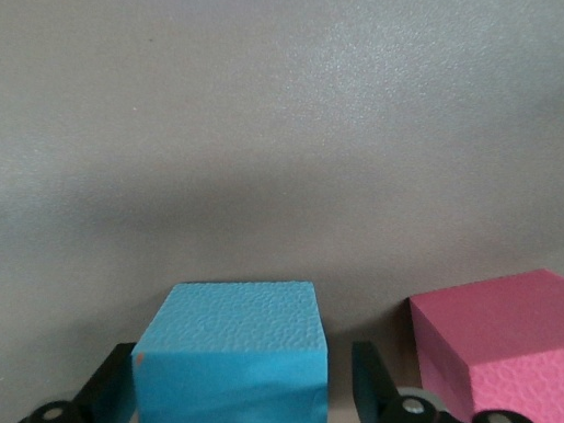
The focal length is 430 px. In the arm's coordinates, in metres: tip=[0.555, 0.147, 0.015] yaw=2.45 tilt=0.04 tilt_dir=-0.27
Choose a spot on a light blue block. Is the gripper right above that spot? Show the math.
Light blue block: at (230, 367)
Going straight down, the gripper lands at: (246, 353)
Error right in the image ≈ -0.001 m
Error up in the image ≈ 0.015 m (measured parallel to the ground, though from here the point appears below the landing spot)
Image right, in the arm's axes = (cos(yaw), sin(yaw)) = (cos(2.45), sin(2.45)) = (-0.770, 0.638)
Image up, in the arm's axes = (-sin(yaw), cos(yaw)) = (-0.638, -0.770)
Move = error right × image right + error up × image up = -0.001 × (-0.770, 0.638) + 0.015 × (-0.638, -0.770) = (-0.009, -0.012) m
Goal = tip + move = (0.555, 0.147) + (-0.009, -0.012) = (0.546, 0.135) m
Distance to move = √((-0.009)² + (-0.012)²) = 0.015 m
Lined up (within 0.02 m)? 0.015 < 0.02, so yes
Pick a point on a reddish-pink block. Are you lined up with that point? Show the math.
Reddish-pink block: at (529, 355)
Going straight down, the gripper lands at: (246, 353)
Error right in the image ≈ 0.088 m
Error up in the image ≈ 0.018 m
Image right, in the arm's axes = (cos(yaw), sin(yaw)) = (cos(2.45), sin(2.45)) = (-0.770, 0.638)
Image up, in the arm's axes = (-sin(yaw), cos(yaw)) = (-0.638, -0.770)
Move = error right × image right + error up × image up = 0.088 × (-0.770, 0.638) + 0.018 × (-0.638, -0.770) = (-0.079, 0.042) m
Goal = tip + move = (0.555, 0.147) + (-0.079, 0.042) = (0.476, 0.189) m
Distance to move = √((-0.079)² + 0.042²) = 0.089 m
Lined up (within 0.02 m)? 0.089 ≥ 0.02, so no
